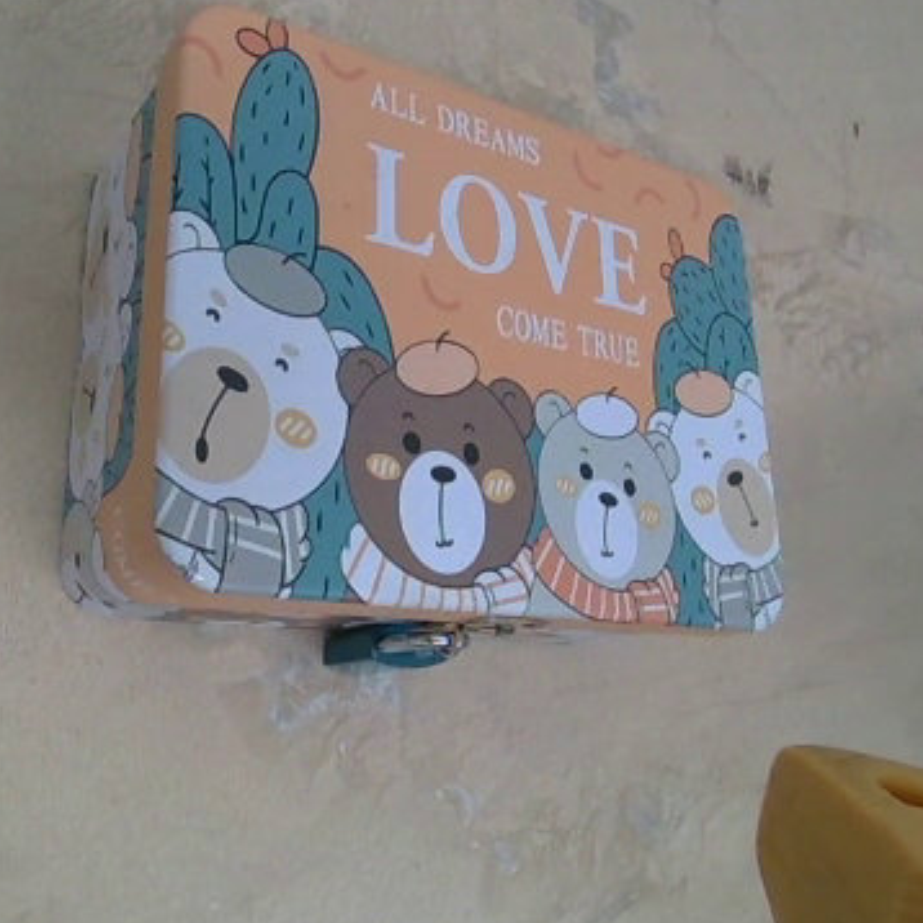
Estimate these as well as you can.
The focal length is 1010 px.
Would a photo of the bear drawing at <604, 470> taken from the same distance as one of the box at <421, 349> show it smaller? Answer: yes
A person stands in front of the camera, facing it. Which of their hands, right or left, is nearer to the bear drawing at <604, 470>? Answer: left
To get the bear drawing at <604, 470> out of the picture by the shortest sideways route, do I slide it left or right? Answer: right
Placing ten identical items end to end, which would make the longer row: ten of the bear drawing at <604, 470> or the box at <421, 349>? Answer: the box
